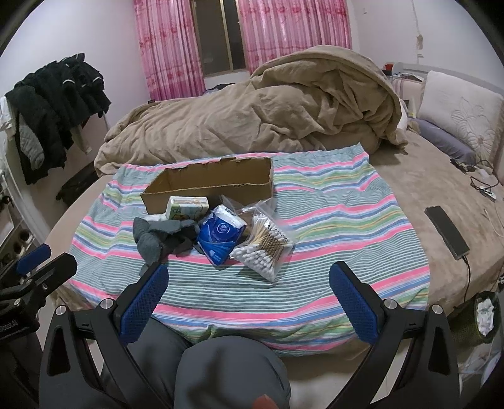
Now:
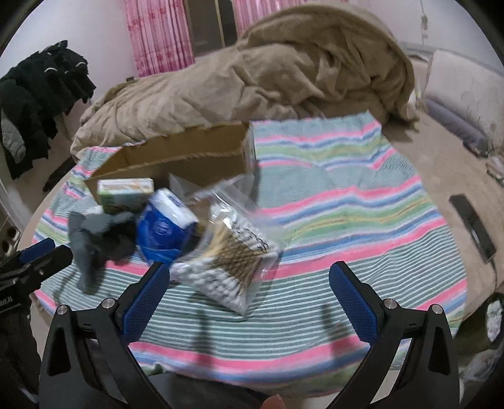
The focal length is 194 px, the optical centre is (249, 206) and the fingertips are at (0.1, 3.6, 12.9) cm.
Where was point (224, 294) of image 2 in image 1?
[263, 266]
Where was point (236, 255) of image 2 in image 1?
[270, 243]
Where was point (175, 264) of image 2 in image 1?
[235, 248]
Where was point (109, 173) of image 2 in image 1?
[170, 191]
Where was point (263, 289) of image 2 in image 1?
[284, 268]
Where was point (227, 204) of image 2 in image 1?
[263, 215]
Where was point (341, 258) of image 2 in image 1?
[331, 249]
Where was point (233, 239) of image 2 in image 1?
[268, 234]
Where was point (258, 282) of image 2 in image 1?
[280, 262]
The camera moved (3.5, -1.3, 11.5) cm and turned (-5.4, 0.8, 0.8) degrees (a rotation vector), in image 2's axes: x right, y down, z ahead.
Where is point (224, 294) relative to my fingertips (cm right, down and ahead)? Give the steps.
In image 1: (263, 266)
Lens distortion: too large to triangulate
Estimated depth ≈ 13.7 cm
Right of the camera ≈ -1.9 cm
Down from the camera ≈ 6.7 cm
Offset = (right, down, depth) − fingertips = (-1.9, 6.7, 13.7) − (0.1, 3.6, 12.9) = (-2.0, 3.1, 0.8) cm
Is that point where the fingertips would close? no
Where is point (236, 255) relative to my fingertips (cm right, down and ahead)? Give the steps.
In image 1: (270, 243)
Lens distortion: small
Without the rotation = (270, 243) rotated by (5.4, -0.8, -0.8) degrees = (267, 224)
Disparity in x = 267 − 236 = 31 px
Pixels from centre = 267 − 249 = 18 px
Depth = (focal length × move right − pixels from centre × move ahead) / disparity = (194 × 3.5 − 18 × 11.5) / 31 = (679 − 207) / 31 = 472 / 31 = 15.2 cm
Right of the camera = (x − centre x) × depth / focal length = (236 − 249) × 15.2 / 194 = -1.0 cm
Down from the camera = (y − centre y) × depth / focal length = (255 − 206) × 15.2 / 194 = 3.8 cm
Offset = (right, down, depth) − fingertips = (-1.0, 3.8, 15.2) − (0.1, 3.6, 12.9) = (-1.1, 0.2, 2.3) cm
Is that point where the fingertips would close? no
